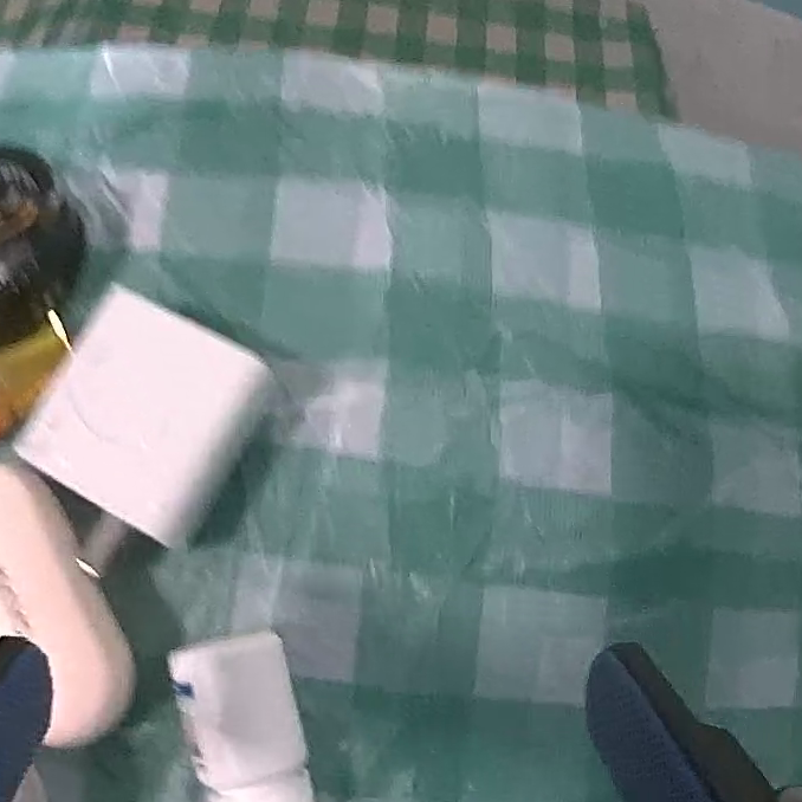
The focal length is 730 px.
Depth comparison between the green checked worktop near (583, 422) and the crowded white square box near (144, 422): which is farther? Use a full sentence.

Between the crowded white square box near (144, 422) and the green checked worktop near (583, 422), the one that lies farther from the camera is the green checked worktop.

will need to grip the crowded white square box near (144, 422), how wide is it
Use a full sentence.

The crowded white square box near (144, 422) is approximately 5 cm in width.

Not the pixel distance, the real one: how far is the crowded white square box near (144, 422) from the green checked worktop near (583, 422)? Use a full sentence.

Between the crowded white square box near (144, 422) and the green checked worktop near (583, 422), the distance is 12 cm.

